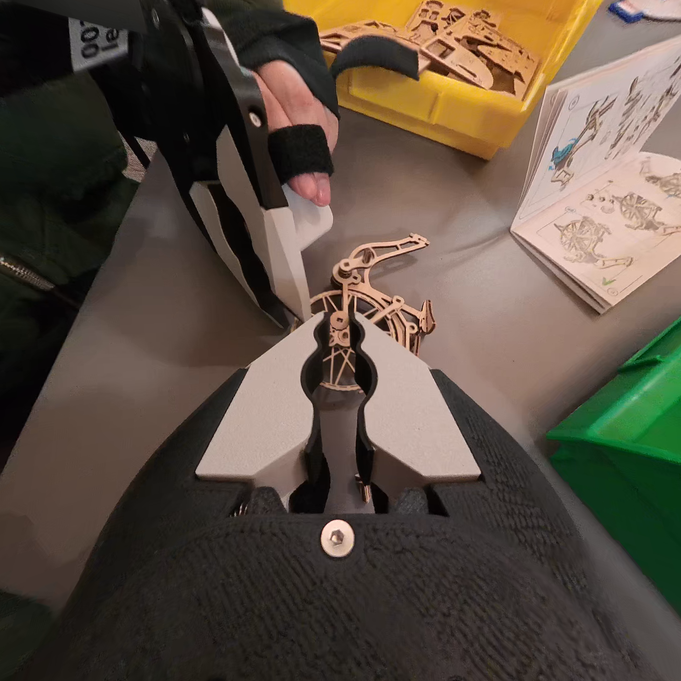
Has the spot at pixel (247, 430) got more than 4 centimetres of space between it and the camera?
yep
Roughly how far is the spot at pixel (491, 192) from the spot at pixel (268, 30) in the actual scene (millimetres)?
192 millimetres
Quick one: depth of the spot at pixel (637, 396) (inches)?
5.1 inches
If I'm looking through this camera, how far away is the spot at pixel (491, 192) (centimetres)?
24.2 centimetres
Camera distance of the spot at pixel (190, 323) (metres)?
0.196 metres
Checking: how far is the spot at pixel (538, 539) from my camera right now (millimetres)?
53 millimetres
